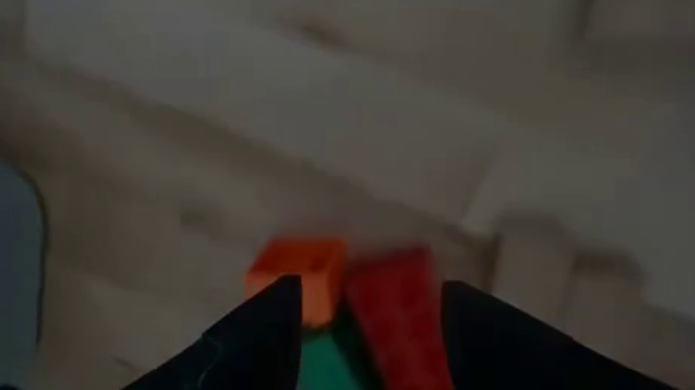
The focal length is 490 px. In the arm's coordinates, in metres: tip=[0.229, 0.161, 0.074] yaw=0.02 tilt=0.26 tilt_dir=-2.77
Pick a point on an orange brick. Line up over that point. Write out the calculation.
Orange brick: at (306, 258)
Spot straight below the gripper: (413, 164)
Error right in the picture ≈ -0.037 m
Error up in the picture ≈ -0.035 m
Picture right, in the arm's axes = (cos(yaw), sin(yaw)) = (cos(0.02), sin(0.02)) = (1.000, 0.020)
Picture up, in the arm's axes = (-sin(yaw), cos(yaw)) = (-0.020, 1.000)
Move = error right × picture right + error up × picture up = -0.037 × (1.000, 0.020) + (-0.035) × (-0.020, 1.000) = (-0.036, -0.036) m
New position = tip + move = (0.229, 0.161) + (-0.036, -0.036) = (0.193, 0.125) m
Distance to move = √((-0.036)² + (-0.036)²) = 0.051 m
Lined up before the move (within 0.02 m)? 0.051 ≥ 0.02, so no
